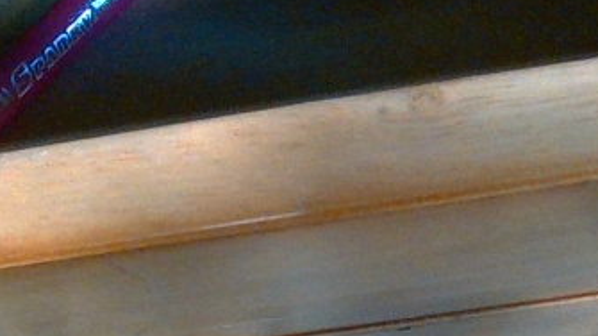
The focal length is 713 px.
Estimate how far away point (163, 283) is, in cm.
8.3
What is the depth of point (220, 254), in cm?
7.8
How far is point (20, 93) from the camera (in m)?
0.212
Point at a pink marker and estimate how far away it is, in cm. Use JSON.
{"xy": [41, 56], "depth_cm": 21.3}
